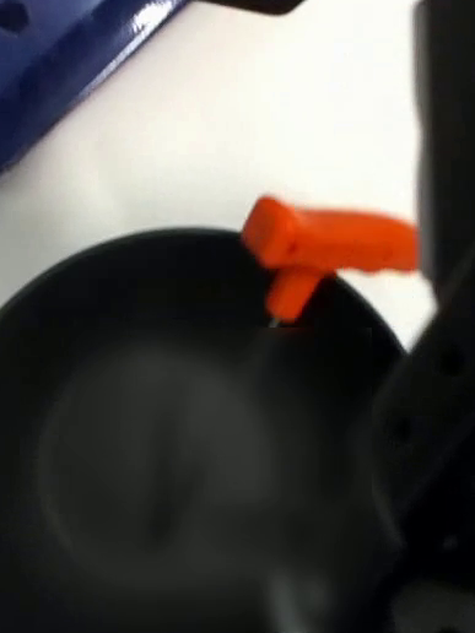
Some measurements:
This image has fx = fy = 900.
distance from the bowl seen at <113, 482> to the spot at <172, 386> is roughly 4.7 cm
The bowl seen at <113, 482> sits 36.7 cm from the camera.
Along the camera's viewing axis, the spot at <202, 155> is 39.2 cm out.
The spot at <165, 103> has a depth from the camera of 38.8 cm.
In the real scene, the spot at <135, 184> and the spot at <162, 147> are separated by 2.0 cm, point to point.
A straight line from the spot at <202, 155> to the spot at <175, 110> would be 2.2 cm long.
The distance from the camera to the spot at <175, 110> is 38.9 cm.
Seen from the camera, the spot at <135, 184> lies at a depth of 38.4 cm.
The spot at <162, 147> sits 38.7 cm from the camera.
